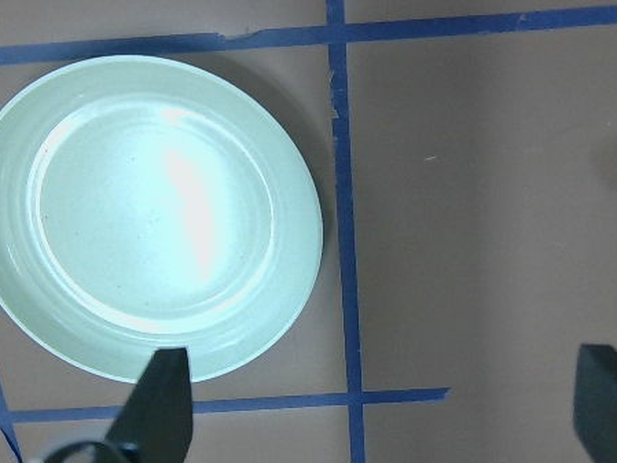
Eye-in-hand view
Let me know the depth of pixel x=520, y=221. 37.9 cm.
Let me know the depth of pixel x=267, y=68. 34.9 cm.
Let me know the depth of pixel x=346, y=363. 42.1 cm.
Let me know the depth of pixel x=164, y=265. 39.1 cm.
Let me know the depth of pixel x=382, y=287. 39.9 cm.
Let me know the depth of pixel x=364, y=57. 34.5 cm.
